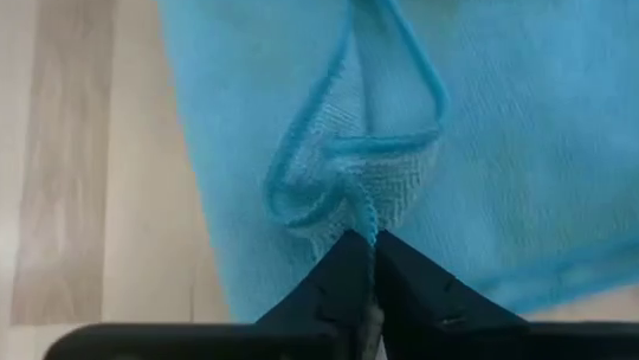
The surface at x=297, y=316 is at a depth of 6.0 cm.
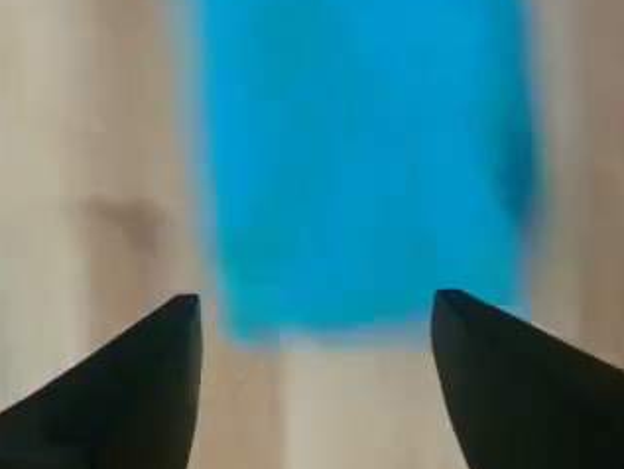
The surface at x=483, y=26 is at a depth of 17.6 cm.
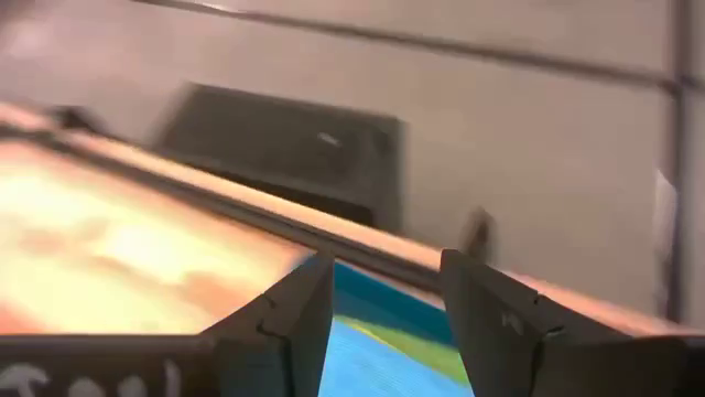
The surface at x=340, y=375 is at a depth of 32.5 cm.
